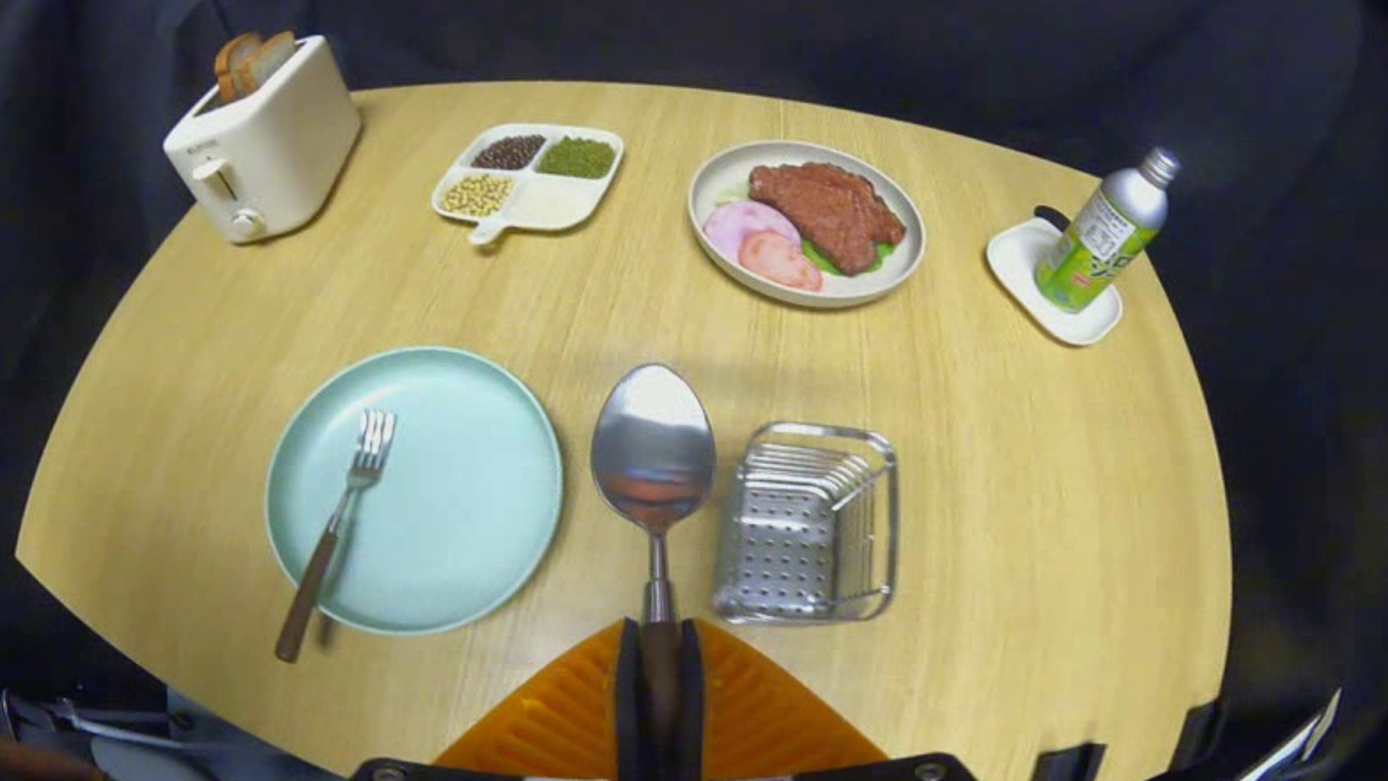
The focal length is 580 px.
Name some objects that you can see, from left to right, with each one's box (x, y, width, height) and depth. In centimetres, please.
1. white toaster: [163, 35, 198, 208]; 38.1 cm
2. light blue plate: [266, 347, 297, 289]; 33.0 cm
3. fork with brown handle: [276, 409, 121, 253]; 33.9 cm
4. white divided dish: [428, 122, 197, 124]; 45.8 cm
5. white plate with meat: [689, 140, 237, 168]; 43.7 cm
6. white divided dish: [689, 140, 237, 168]; 47.2 cm
7. metal grater: [713, 421, 185, 202]; 31.1 cm
8. white divided dish: [986, 218, 138, 127]; 44.3 cm
9. green spray bottle: [1034, 149, 145, 163]; 29.7 cm

